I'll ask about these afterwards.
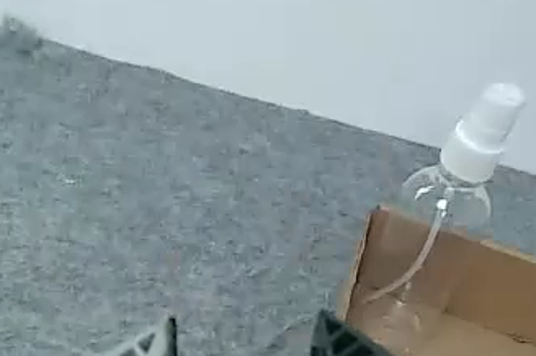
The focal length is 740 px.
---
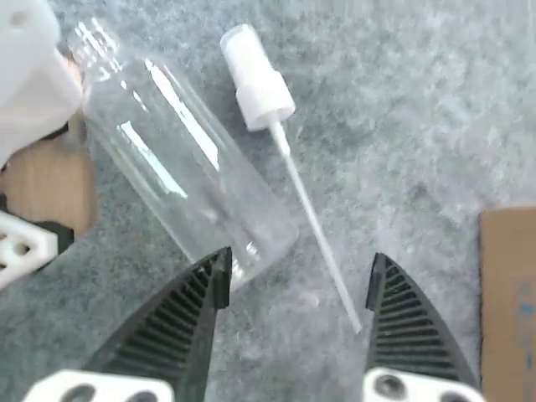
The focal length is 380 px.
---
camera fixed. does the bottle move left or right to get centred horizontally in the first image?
left
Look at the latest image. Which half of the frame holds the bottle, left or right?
left
